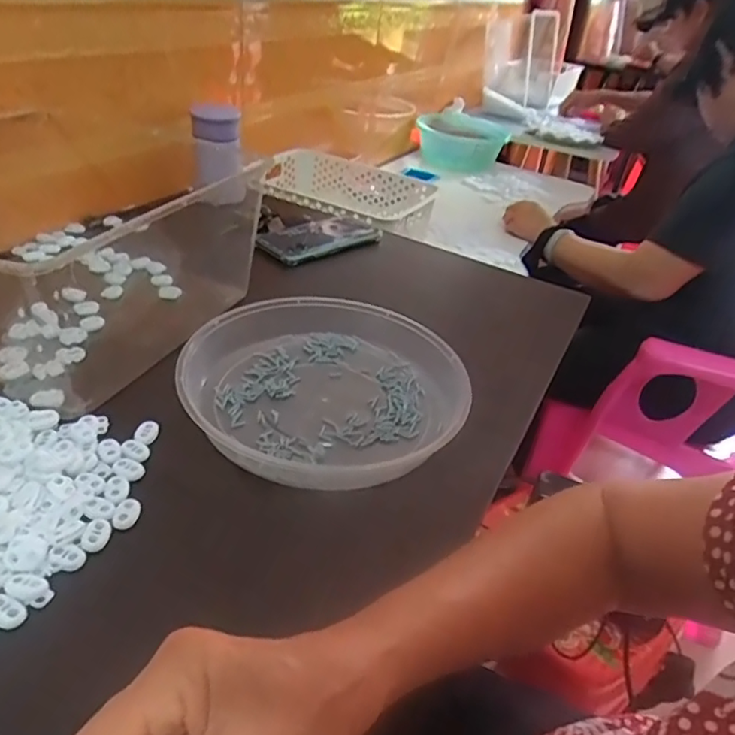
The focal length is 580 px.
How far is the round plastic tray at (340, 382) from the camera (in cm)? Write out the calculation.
Opposite edges: (175, 391), (471, 391)
True size ≈ 25.1 cm
Apparent size = 471 - 175 = 296 px
Depth = focal length · true size / apparent size = 580 · 25.1 / 296 = 49.2 cm
